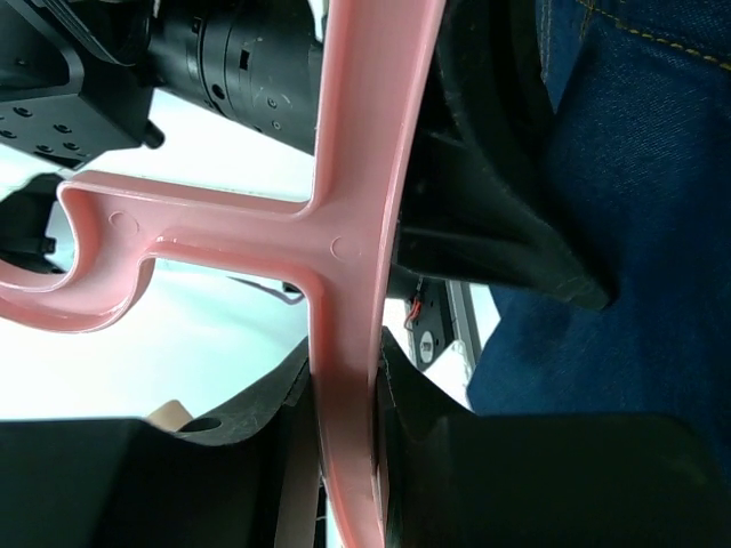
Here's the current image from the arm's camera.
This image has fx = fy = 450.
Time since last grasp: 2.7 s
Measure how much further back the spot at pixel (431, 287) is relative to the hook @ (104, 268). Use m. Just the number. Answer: 0.341
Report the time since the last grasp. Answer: The time since the last grasp is 2.7 s.
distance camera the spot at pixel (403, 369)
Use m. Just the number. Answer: 0.102
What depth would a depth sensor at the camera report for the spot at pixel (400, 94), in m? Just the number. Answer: 0.076
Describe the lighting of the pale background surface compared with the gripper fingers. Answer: The pale background is very bright and washed out, while the gripper fingers look dark.
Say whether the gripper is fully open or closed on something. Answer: The gripper is closed on a pink plastic object.
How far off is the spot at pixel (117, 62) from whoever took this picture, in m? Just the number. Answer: 0.174
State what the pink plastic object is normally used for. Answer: It looks like a plastic hanger, normally used for hanging things up.
